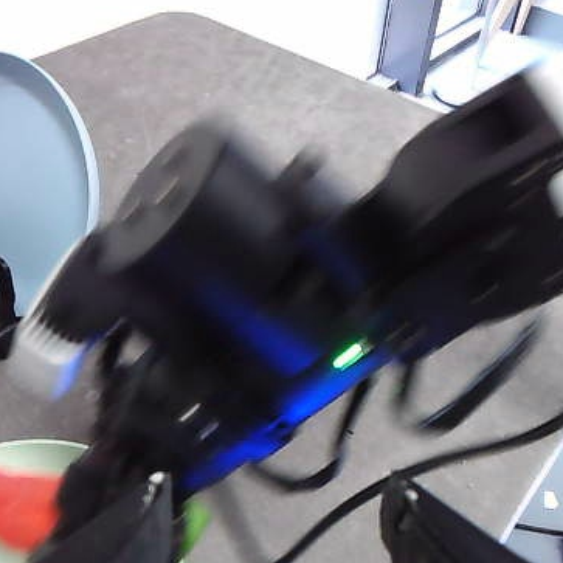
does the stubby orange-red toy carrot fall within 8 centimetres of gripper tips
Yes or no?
No

